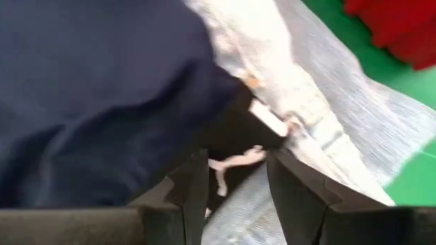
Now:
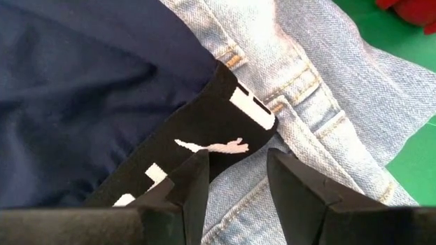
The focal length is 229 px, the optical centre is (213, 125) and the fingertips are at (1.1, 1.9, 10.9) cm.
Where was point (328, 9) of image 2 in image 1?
[333, 44]
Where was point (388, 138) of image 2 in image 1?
[387, 162]
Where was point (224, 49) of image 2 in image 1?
[244, 71]
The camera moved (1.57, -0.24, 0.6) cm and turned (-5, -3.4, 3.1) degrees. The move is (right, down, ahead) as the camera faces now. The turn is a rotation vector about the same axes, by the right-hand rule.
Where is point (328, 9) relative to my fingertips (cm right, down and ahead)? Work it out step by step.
Match in image 1: (333, 44)
Lens distortion: small
With the camera's turn undone = (333, 44) rotated by (5, 3.4, -3.1) degrees = (350, 10)
Shift in x = 350 − 328 = 22 px
Pixels from centre = 350 − 213 = 137 px
Depth = (focal length × move right − pixels from centre × move ahead) ÷ shift = (229 × 1.57 − 137 × 0.6) ÷ 22 = (359.53 − 82.2) ÷ 22 = 277.33 ÷ 22 = 12.6 cm
Right of the camera = (x − centre x) × depth ÷ focal length = (328 − 213) × 12.6 ÷ 229 = 6.3 cm
Down from the camera = (y − centre y) × depth ÷ focal length = (9 − 125) × 12.6 ÷ 229 = -6.4 cm
From the fingertips = (right, down, depth) − fingertips = (6.3, -6.4, 12.6) − (1.1, 1.9, 10.9) = (5.2, -8.3, 1.7) cm
Between the fingers? no
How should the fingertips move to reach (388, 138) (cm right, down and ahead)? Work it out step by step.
Match in image 1: (387, 162)
Lens distortion: small
With the camera's turn undone = (387, 162) rotated by (5, 3.4, -3.1) degrees = (409, 133)
Shift in x = 409 − 388 = 21 px
Pixels from centre = 409 − 213 = 196 px
Depth = (focal length × move right − pixels from centre × move ahead) ÷ shift = (229 × 1.57 − 196 × 0.6) ÷ 21 = (359.53 − 117.6) ÷ 21 = 241.93 ÷ 21 = 11.5 cm
Right of the camera = (x − centre x) × depth ÷ focal length = (388 − 213) × 11.5 ÷ 229 = 8.8 cm
Down from the camera = (y − centre y) × depth ÷ focal length = (138 − 125) × 11.5 ÷ 229 = 0.7 cm
From the fingertips = (right, down, depth) − fingertips = (8.8, 0.7, 11.5) − (1.1, 1.9, 10.9) = (7.7, -1.2, 0.6) cm
Between the fingers? no
